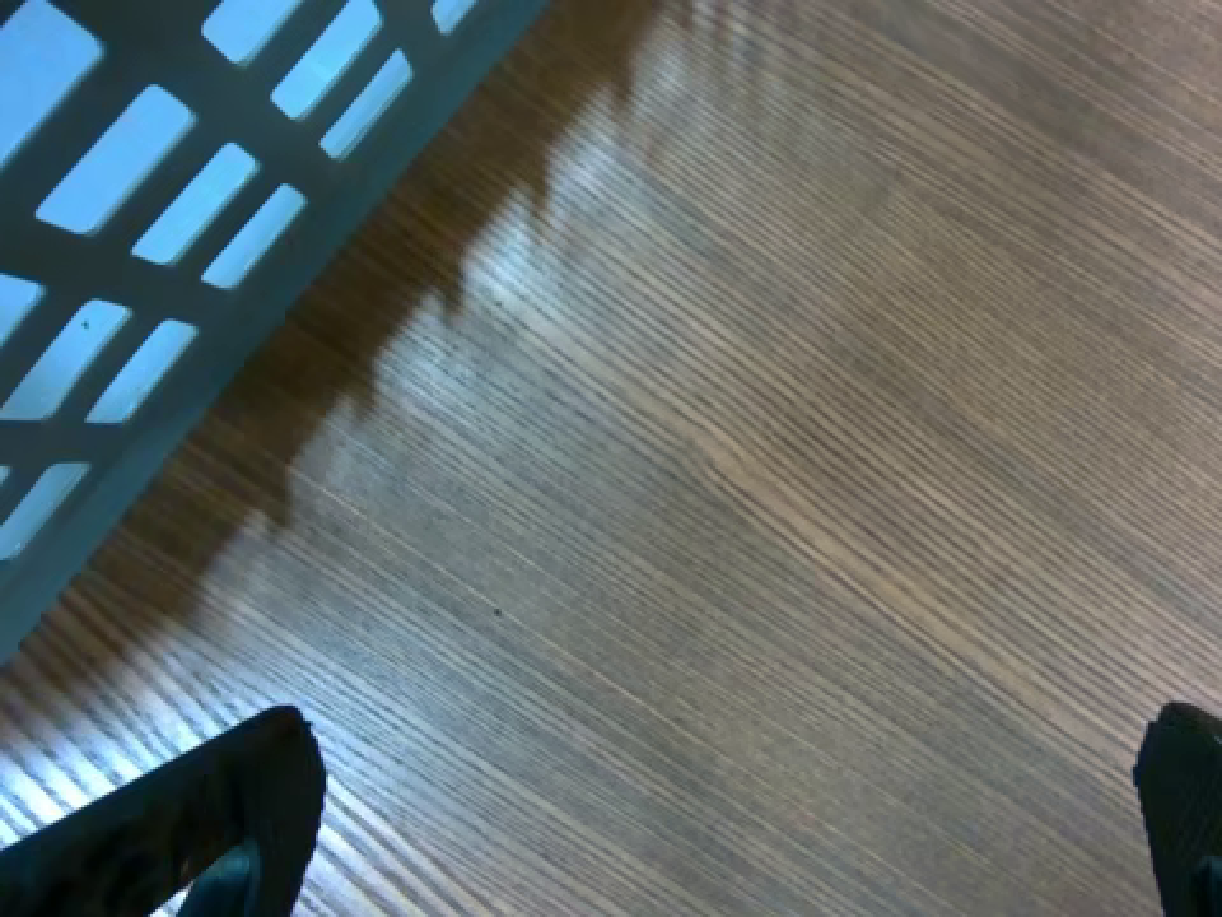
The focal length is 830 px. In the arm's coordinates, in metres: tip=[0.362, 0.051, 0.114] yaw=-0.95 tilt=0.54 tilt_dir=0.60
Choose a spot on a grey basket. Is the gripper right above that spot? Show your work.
Grey basket: at (169, 141)
Where the gripper would land: (727, 629)
Error right in the picture ~ -0.097 m
Error up in the picture ~ 0.091 m
Picture right, in the arm's axes = (cos(yaw), sin(yaw)) = (cos(-0.95), sin(-0.95)) = (0.582, -0.813)
Picture up, in the arm's axes = (-sin(yaw), cos(yaw)) = (0.813, 0.582)
Move = error right * picture right + error up * picture up = -0.097 * (0.582, -0.813) + 0.091 * (0.813, 0.582) = (0.018, 0.132) m
New position = tip + move = (0.362, 0.051) + (0.018, 0.132) = (0.380, 0.183) m
Length of the move = sqrt(0.018**2 + 0.132**2) = 0.133 m
Lined up (within 0.02 m)? 0.133 >= 0.02, so no
